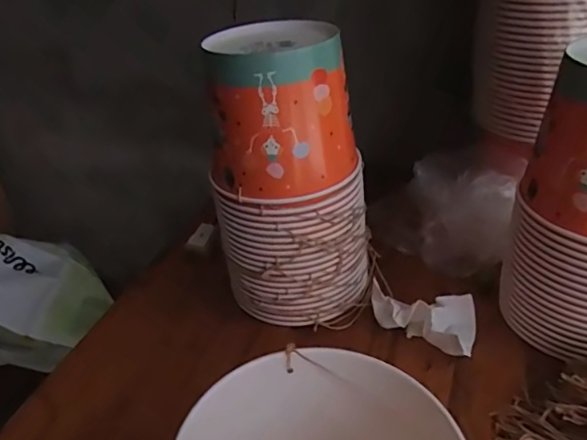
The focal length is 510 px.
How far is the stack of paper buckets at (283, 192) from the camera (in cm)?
52.5
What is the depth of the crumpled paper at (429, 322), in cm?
53.0
